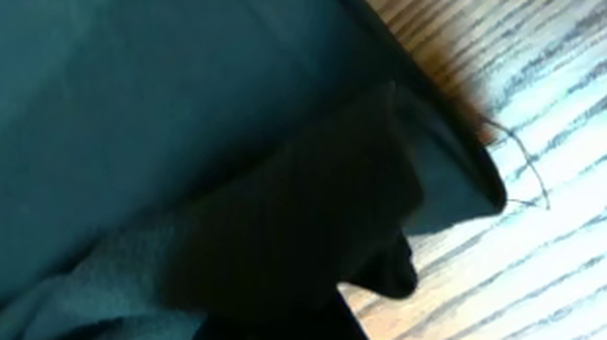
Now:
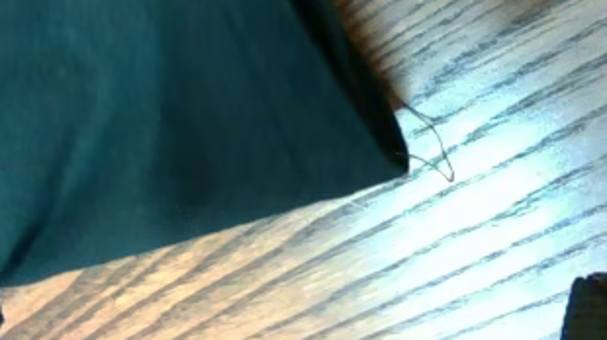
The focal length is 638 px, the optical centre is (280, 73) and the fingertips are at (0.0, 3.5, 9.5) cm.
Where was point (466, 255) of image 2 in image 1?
[563, 263]
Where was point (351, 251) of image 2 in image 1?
[443, 269]
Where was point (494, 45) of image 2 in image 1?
[561, 51]
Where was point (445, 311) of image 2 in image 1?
[549, 323]
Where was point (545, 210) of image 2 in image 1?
out of view
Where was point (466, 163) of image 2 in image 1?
[551, 170]
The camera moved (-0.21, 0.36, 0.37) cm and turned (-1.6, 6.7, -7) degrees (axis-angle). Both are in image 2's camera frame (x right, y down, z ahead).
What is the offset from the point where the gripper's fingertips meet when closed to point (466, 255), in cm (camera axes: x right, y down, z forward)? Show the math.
In image 1: (563, 263)
Lens distortion: small
With the camera's turn undone = (563, 263) rotated by (1.6, -6.7, 7) degrees = (453, 263)
Disparity in x = 453 - 466 = -13 px
Pixels from centre = 453 - 280 = 173 px
Depth = (focal length * move right - pixels from centre * move ahead) / disparity = (638 * (-0.21) - 173 * 0.37) / (-13) = (-133.98 - 64.01) / (-13) = -197.99 / (-13) = 15.2 cm
Right of the camera = (x - centre x) * depth / focal length = (466 - 280) * 15.2 / 638 = 4.4 cm
Down from the camera = (y - centre y) * depth / focal length = (255 - 73) * 15.2 / 638 = 4.3 cm
Offset = (right, down, depth) - fingertips = (4.4, 4.3, 15.2) - (0.0, 3.5, 9.5) = (4.4, 0.8, 5.7) cm
Between the fingers? no
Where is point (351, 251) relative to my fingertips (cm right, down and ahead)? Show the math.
In image 1: (443, 269)
Lens distortion: small
With the camera's turn undone = (443, 269) rotated by (1.6, -6.7, 7) degrees = (342, 259)
Disparity in x = 342 - 351 = -9 px, too small to triangulate
Estimated depth: about 16.5 cm
Right of the camera = (x - centre x) * depth / focal length = (351 - 280) * 16.5 / 638 = 1.8 cm
Down from the camera = (y - centre y) * depth / focal length = (251 - 73) * 16.5 / 638 = 4.6 cm
Offset = (right, down, depth) - fingertips = (1.8, 4.6, 16.5) - (0.0, 3.5, 9.5) = (1.8, 1.1, 7.0) cm
Between the fingers? no
